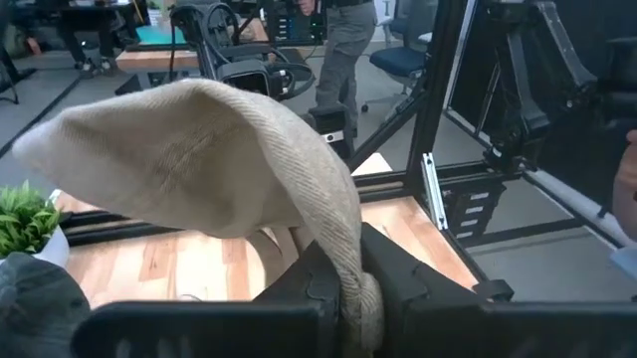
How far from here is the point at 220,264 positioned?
1.827ft

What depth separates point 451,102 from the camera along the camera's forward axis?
3262mm

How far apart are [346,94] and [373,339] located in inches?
92.63

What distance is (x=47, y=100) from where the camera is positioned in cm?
316.1

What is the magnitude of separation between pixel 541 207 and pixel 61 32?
485.1cm

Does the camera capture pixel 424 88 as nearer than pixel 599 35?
Yes

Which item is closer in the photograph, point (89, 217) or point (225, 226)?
point (225, 226)

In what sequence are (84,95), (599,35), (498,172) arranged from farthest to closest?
(84,95)
(599,35)
(498,172)

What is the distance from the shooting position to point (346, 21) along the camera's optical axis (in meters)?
2.08

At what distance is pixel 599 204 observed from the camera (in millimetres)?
1986

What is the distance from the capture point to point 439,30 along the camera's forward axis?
52.3cm

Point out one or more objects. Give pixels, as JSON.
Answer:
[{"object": "beige hat", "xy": [199, 158]}]

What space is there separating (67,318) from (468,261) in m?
0.57

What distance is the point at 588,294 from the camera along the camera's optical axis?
1.53 m

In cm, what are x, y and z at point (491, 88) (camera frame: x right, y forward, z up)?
(143.7, 269.5, 79.4)

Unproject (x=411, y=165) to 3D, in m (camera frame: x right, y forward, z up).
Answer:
(0.191, 0.676, 0.035)

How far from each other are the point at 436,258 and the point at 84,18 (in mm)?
4455

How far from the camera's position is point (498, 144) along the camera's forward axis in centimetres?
75.2
